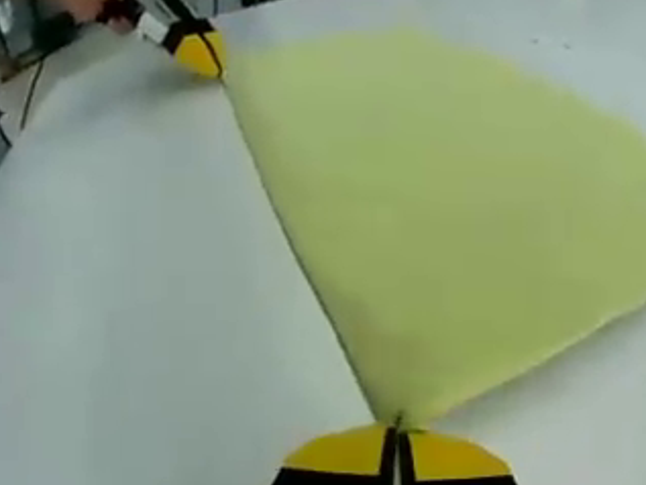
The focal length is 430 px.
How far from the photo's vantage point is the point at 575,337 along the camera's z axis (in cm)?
12.9

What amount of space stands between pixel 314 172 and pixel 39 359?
0.180 metres

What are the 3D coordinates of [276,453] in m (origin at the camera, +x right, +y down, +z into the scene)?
(-0.017, 0.068, 0.129)

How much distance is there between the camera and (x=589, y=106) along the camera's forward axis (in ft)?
0.813

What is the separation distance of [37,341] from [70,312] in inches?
0.98

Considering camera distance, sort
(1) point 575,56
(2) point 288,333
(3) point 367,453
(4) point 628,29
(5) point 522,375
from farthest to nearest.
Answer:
1. (4) point 628,29
2. (1) point 575,56
3. (2) point 288,333
4. (5) point 522,375
5. (3) point 367,453

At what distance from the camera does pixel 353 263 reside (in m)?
0.180

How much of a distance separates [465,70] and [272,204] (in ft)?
0.668

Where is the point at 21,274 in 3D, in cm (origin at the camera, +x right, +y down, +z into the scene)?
(-19.8, 2.1, 23.1)

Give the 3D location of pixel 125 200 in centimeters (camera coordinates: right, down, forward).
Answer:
(-13.1, -2.6, 26.3)

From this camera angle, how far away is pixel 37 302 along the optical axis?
0.207 meters

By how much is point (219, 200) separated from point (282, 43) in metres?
0.296

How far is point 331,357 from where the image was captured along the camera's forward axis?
15.3 centimetres

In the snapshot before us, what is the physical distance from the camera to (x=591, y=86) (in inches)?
11.06

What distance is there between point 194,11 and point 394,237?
1.134ft

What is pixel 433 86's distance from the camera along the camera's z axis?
0.296 m

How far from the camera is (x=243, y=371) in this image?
155 millimetres

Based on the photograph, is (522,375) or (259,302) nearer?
(522,375)

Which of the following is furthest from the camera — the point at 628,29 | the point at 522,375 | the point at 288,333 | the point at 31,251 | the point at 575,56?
the point at 628,29

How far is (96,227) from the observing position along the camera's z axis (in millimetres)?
248

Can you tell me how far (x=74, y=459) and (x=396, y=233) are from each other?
169mm

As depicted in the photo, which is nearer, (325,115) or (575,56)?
(325,115)

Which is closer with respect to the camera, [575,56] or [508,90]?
[508,90]
